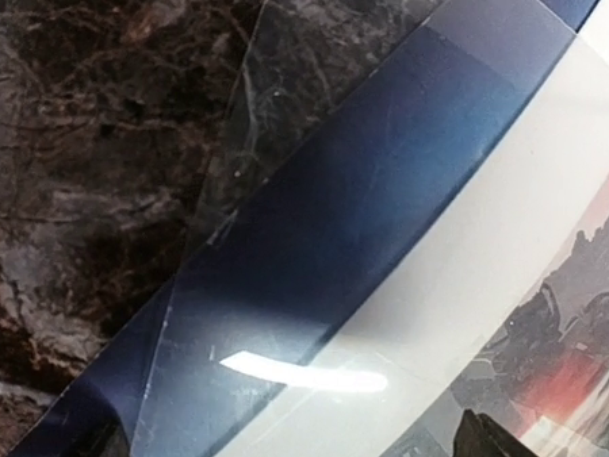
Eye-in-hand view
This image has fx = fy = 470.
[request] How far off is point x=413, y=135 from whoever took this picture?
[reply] The distance from the camera to point x=413, y=135 is 9.7 cm.
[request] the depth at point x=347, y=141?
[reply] From the lens, point x=347, y=141 is about 9.1 cm away.
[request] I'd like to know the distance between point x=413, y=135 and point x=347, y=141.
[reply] Taking depth into account, point x=413, y=135 and point x=347, y=141 are 1.6 cm apart.
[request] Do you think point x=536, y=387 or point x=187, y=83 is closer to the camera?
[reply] Comparing point x=536, y=387 and point x=187, y=83, the smaller distance from the camera belongs to point x=187, y=83.
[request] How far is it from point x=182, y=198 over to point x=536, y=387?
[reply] Between point x=182, y=198 and point x=536, y=387, the distance is 15.4 cm.
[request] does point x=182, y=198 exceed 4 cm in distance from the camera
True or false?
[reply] True
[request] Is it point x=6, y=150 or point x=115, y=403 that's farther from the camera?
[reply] Comparing point x=6, y=150 with point x=115, y=403, the object at greater depth is point x=115, y=403.
